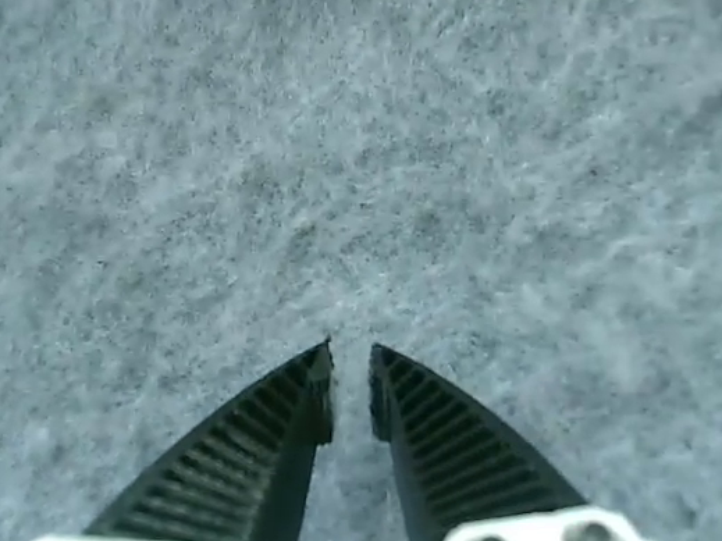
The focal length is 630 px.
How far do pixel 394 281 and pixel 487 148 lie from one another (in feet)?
0.11

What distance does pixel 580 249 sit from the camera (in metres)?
0.12

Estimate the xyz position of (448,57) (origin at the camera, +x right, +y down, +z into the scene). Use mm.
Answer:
(19, -45, 134)

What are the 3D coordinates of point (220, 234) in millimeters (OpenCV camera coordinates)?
(-33, -8, 147)

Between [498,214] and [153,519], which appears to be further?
[498,214]

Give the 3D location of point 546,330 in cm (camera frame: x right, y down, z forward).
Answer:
(3.7, 1.2, 12.7)

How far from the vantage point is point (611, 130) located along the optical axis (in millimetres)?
125

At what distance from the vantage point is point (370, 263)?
13.7cm

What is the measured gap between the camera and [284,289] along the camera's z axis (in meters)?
0.14

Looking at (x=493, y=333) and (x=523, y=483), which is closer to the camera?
(x=523, y=483)

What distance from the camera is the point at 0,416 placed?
0.16m

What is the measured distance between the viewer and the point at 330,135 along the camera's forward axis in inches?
5.54

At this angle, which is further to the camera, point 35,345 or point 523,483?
point 35,345

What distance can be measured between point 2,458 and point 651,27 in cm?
18.1

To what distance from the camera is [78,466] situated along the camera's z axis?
0.15m

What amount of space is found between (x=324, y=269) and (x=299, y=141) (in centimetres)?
3.0

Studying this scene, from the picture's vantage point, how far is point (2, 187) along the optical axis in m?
0.17

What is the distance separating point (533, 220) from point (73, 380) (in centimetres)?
11.7

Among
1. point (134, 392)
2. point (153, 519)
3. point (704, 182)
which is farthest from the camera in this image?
point (134, 392)

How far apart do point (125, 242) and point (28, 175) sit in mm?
34

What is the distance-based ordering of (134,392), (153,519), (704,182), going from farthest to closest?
(134,392), (704,182), (153,519)

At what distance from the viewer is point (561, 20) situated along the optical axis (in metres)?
0.13
